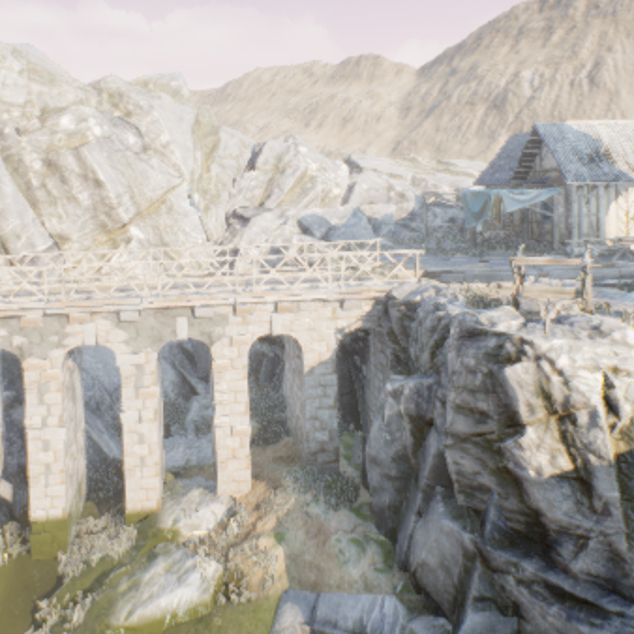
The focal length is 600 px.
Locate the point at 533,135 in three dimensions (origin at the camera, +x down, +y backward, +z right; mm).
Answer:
(-9347, -30654, 10867)

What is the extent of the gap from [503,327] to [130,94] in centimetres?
3259

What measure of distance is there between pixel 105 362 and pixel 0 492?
29.1 ft

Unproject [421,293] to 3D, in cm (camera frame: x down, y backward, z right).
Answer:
(-87, -1900, 309)

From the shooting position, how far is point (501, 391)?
13774 mm

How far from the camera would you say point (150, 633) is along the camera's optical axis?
1574cm

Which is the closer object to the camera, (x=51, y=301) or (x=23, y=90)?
(x=51, y=301)

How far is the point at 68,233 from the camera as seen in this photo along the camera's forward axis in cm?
3217

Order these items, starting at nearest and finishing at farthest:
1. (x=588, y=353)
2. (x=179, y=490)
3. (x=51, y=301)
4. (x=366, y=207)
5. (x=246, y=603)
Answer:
(x=588, y=353)
(x=246, y=603)
(x=51, y=301)
(x=179, y=490)
(x=366, y=207)

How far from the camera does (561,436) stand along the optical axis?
1300 cm

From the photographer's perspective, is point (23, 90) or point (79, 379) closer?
point (79, 379)

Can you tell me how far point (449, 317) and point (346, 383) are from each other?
30.6ft

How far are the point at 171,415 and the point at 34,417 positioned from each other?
1141cm

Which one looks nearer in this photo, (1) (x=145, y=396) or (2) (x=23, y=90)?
(1) (x=145, y=396)

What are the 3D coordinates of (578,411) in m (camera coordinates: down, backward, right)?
(1.64, -12.64, 4.90)

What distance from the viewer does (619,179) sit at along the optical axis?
28.8 meters

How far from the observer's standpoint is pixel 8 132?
31.0 metres

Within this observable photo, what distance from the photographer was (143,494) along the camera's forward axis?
2045cm

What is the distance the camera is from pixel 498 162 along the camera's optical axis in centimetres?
3722

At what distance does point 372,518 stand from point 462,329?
24.4ft

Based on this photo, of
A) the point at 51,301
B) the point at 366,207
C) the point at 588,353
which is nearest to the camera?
the point at 588,353

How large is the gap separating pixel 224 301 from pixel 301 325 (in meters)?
2.76

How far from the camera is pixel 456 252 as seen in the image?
31.2 metres
